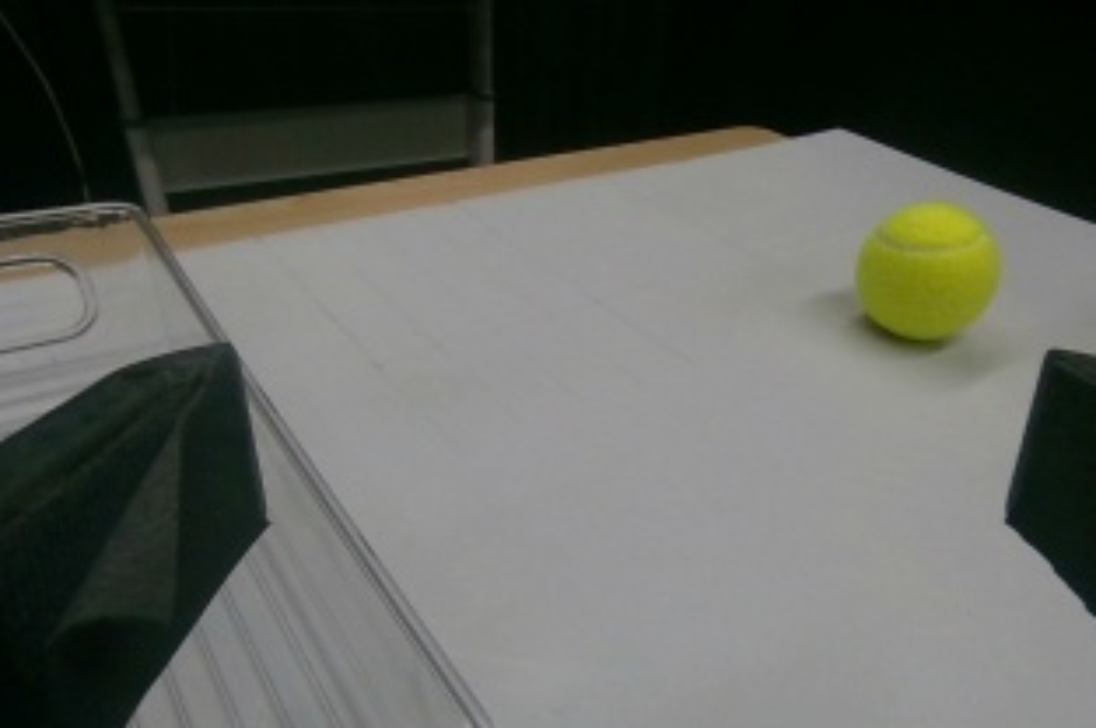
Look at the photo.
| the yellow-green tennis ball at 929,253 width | 64 millimeters |
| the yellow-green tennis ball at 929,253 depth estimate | 348 millimeters |
